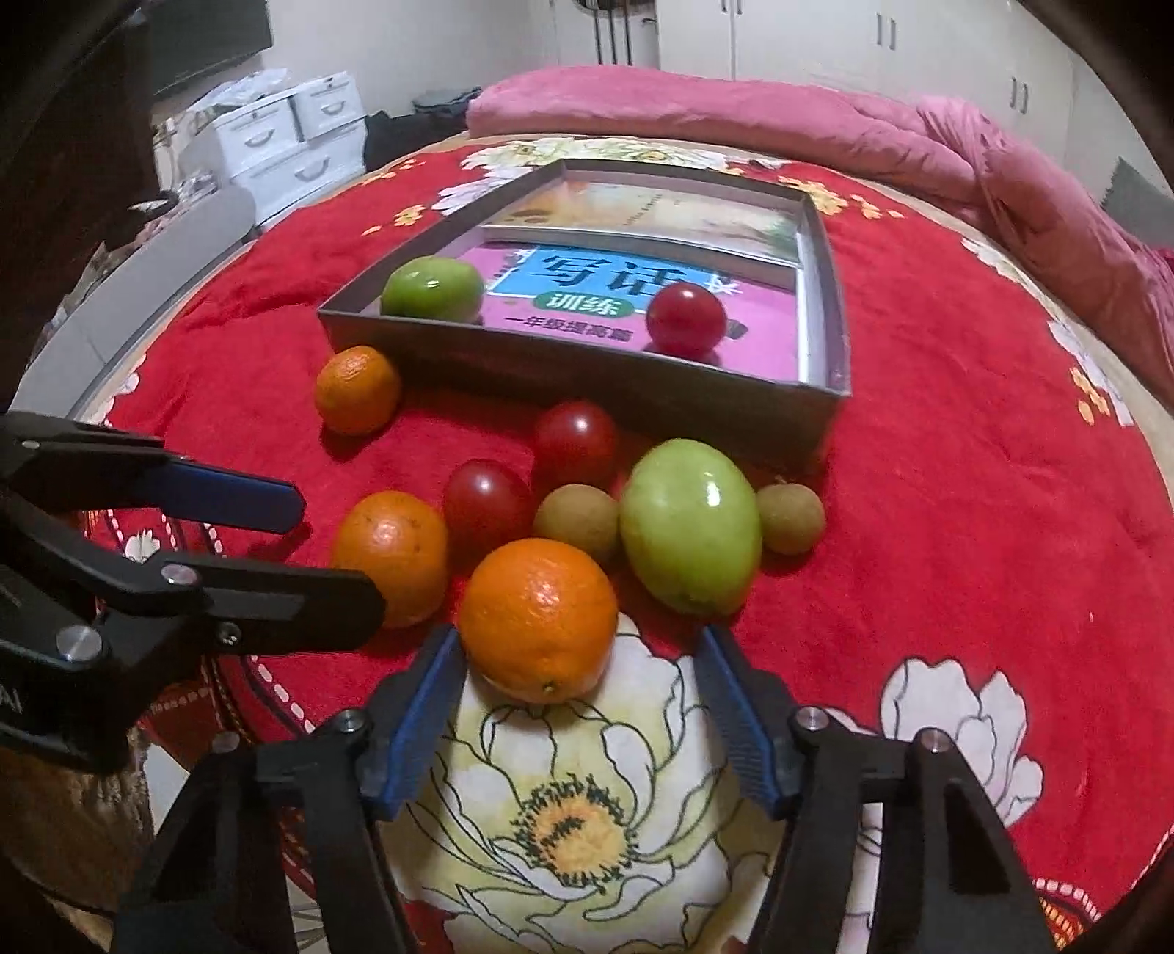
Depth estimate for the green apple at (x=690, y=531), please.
11 cm
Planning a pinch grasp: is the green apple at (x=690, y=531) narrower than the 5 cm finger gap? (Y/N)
Y
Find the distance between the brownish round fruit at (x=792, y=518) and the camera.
12 cm
